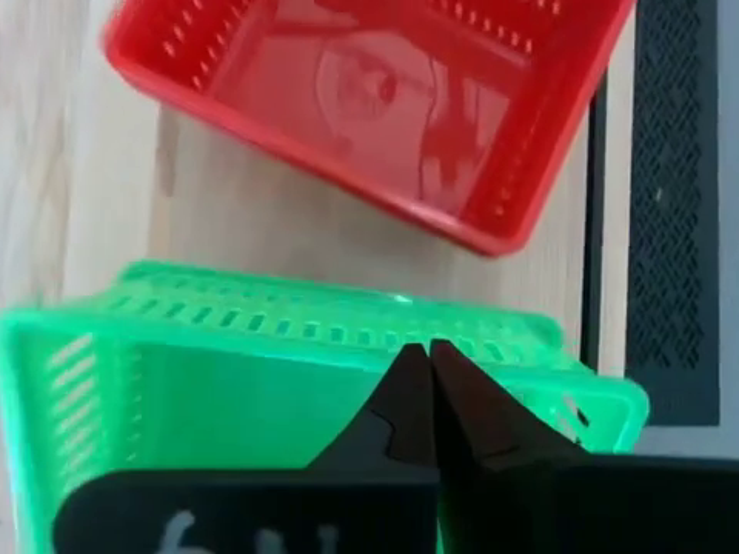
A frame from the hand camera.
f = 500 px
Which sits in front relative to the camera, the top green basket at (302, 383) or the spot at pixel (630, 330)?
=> The top green basket at (302, 383).
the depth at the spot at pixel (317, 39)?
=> Roughly 10.2 inches.
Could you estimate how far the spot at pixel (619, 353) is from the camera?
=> Roughly 10.9 inches.
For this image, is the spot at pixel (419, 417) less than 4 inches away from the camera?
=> Yes.
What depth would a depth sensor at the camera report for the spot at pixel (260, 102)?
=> Roughly 10.0 inches.
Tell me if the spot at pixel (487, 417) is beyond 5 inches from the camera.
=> No.
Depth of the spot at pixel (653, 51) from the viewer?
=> Roughly 23.3 inches.
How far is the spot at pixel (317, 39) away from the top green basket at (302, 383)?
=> Roughly 6.9 inches.
